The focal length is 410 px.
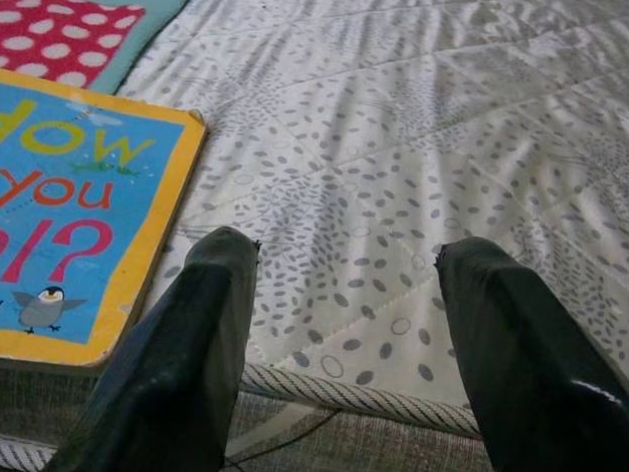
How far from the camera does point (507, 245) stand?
0.25 meters

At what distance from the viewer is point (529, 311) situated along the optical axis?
0.07m

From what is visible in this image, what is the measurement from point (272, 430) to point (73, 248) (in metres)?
0.12

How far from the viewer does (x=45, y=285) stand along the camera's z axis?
178 millimetres

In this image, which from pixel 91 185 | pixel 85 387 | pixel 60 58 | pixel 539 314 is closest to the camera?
pixel 539 314

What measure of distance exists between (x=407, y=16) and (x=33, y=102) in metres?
0.39

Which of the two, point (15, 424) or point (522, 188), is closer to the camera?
point (15, 424)

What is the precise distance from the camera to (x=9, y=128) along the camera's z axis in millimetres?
237

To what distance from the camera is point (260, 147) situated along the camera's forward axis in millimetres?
273

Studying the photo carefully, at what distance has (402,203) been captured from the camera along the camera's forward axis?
258 mm

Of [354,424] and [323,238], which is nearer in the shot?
[354,424]

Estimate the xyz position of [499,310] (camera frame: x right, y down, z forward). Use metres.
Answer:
(0.032, 0.013, 0.070)

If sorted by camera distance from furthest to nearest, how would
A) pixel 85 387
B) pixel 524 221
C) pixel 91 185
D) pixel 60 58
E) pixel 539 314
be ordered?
pixel 60 58
pixel 524 221
pixel 91 185
pixel 85 387
pixel 539 314

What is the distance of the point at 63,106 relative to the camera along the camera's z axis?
26.0cm

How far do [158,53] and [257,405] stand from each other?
0.29 meters

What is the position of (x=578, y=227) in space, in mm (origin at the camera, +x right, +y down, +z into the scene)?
(175, -5, 270)

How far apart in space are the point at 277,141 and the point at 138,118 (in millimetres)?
92

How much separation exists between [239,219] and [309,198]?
0.05 meters

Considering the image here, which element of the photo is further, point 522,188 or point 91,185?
point 522,188

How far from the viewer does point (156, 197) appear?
22.8cm

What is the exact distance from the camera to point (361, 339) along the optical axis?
19.3cm

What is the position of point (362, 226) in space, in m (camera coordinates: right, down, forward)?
(0.028, -0.005, 0.240)

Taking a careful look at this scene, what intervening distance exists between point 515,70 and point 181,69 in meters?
0.33
